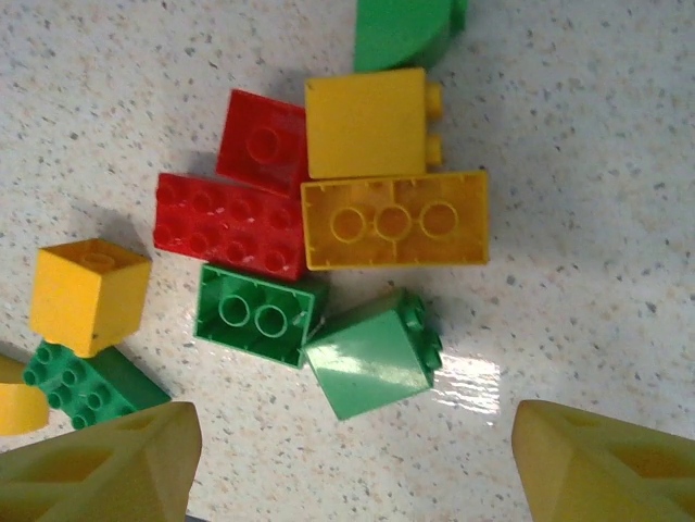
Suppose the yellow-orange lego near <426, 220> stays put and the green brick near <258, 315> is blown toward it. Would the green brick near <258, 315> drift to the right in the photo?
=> Yes
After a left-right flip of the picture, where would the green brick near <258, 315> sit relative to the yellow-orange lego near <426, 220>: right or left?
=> Right
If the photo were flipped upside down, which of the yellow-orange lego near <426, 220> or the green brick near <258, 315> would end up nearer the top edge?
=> The green brick
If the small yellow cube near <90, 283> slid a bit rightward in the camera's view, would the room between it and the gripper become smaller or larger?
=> Smaller
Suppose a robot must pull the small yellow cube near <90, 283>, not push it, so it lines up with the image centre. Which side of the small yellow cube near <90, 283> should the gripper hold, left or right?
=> Right
